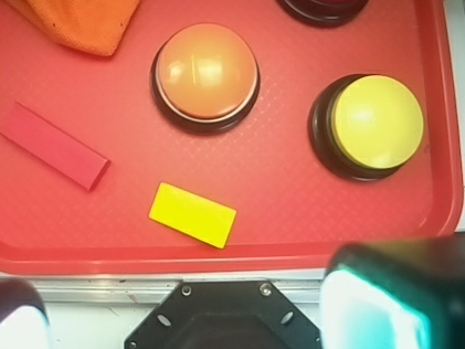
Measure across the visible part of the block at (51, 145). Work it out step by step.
True size ≈ 10.0 cm
Edge pixels: (7, 116), (99, 176)
Size in the image = √((99 - 7)² + (176 - 116)²) = 110 px
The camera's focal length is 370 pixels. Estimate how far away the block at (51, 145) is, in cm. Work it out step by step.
Depth = focal length × true size / size in the image = 370 × 10.0 / 110 = 33.6 cm
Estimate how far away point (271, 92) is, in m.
0.331
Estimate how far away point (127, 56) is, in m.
0.331
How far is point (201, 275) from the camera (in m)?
0.304
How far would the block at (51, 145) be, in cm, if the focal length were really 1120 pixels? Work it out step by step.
Depth = focal length × true size / size in the image = 1120 × 10.0 / 110 = 101.8 cm
